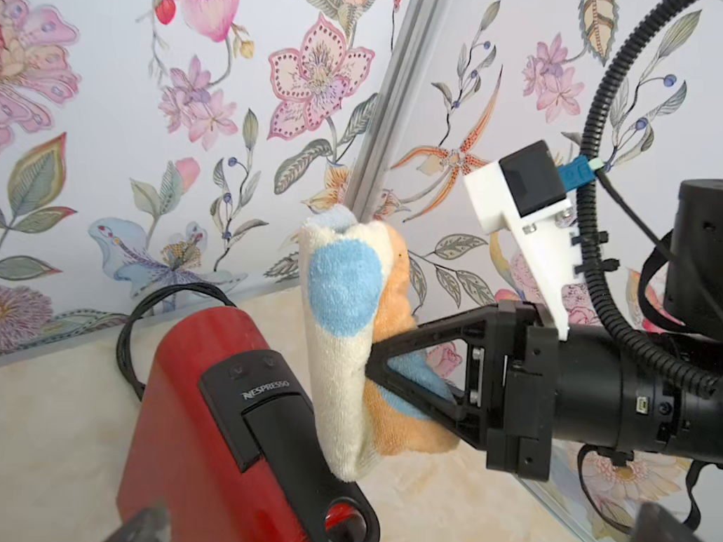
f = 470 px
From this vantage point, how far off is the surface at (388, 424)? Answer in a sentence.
Looking through the camera, the surface at (388, 424) is about 25.5 cm away.
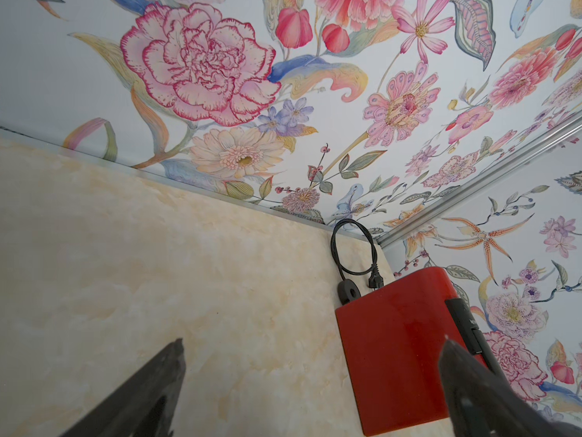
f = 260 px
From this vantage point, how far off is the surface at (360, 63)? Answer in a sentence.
Looking through the camera, the surface at (360, 63) is about 32.7 cm away.
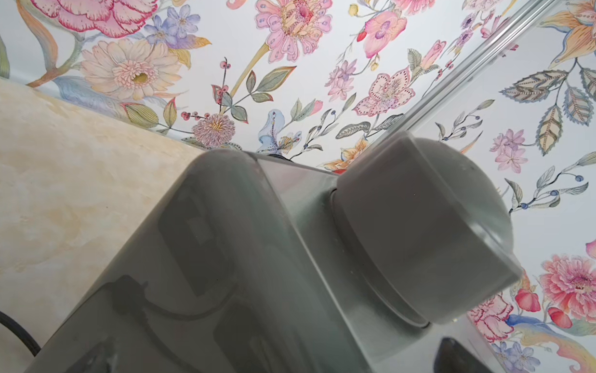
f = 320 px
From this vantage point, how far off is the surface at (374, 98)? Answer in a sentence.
Looking through the camera, the surface at (374, 98) is about 79.0 cm away.
